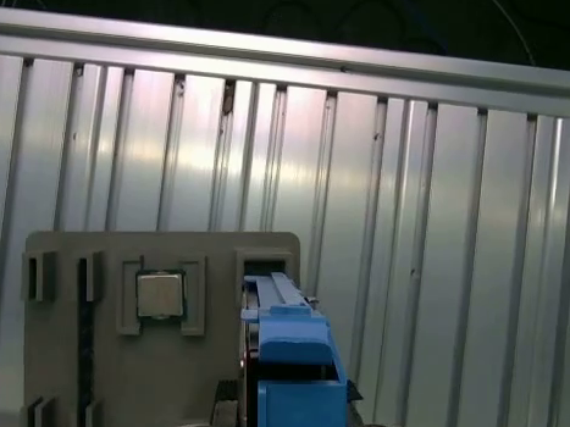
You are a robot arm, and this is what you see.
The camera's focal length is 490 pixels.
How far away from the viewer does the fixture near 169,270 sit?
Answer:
35.0 centimeters.
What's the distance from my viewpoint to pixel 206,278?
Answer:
36.1 centimeters.
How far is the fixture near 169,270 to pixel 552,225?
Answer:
30.0 centimeters.
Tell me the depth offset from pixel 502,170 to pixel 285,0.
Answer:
84.1 centimeters.
